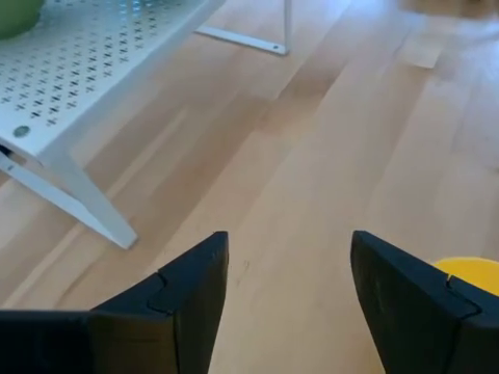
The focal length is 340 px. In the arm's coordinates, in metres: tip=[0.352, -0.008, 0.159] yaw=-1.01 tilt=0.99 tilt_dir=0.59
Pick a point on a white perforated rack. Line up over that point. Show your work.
White perforated rack: pixel (71, 72)
Going straight down, the gripper lands at: (277, 352)
Error right in the image ≈ -0.133 m
Error up in the image ≈ 0.149 m
Image right, in the arm's axes = (cos(yaw), sin(yaw)) = (cos(-1.01), sin(-1.01)) = (0.532, -0.847)
Image up, in the arm's axes = (-sin(yaw), cos(yaw)) = (0.847, 0.532)
Move = error right × image right + error up × image up = -0.133 × (0.532, -0.847) + 0.149 × (0.847, 0.532) = (0.055, 0.192) m
Goal = tip + move = (0.352, -0.008) + (0.055, 0.192) = (0.407, 0.184) m
Distance to move = √(0.055² + 0.192²) = 0.200 m
Lined up before the move (within 0.02 m)? 0.200 ≥ 0.02, so no
